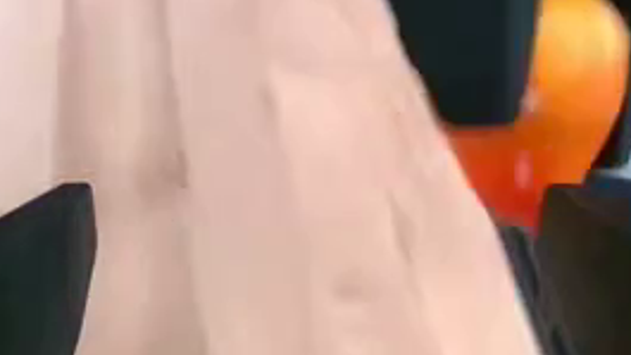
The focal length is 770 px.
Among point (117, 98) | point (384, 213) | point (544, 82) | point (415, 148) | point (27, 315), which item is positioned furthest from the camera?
point (415, 148)

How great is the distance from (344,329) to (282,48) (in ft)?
0.447

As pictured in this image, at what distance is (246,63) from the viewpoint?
0.345 metres

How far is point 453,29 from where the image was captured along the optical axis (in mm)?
106

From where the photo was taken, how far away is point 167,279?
270 millimetres

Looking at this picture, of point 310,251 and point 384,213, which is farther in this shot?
point 384,213

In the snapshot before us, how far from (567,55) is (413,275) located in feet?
0.731

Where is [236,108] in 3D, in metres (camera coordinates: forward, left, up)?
(0.327, 0.034, 0.030)

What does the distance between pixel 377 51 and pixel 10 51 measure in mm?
187

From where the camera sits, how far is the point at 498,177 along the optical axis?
11.7 cm

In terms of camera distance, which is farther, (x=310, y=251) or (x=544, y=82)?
(x=310, y=251)

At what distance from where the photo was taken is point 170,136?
30.2 centimetres

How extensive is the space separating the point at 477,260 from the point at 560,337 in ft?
0.155

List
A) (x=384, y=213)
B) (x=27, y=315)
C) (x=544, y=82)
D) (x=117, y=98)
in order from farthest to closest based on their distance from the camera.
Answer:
(x=384, y=213), (x=117, y=98), (x=544, y=82), (x=27, y=315)

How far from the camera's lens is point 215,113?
0.320 metres

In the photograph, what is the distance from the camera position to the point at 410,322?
1.028ft

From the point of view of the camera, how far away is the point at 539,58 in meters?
0.112

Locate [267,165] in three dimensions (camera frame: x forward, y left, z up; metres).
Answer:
(0.319, 0.020, 0.005)

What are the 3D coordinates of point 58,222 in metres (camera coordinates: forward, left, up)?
(0.090, 0.030, -0.005)

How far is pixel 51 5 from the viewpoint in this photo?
12.07 inches

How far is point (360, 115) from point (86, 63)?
5.11 inches

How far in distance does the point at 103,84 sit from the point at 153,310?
95mm

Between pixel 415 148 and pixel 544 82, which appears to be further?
pixel 415 148
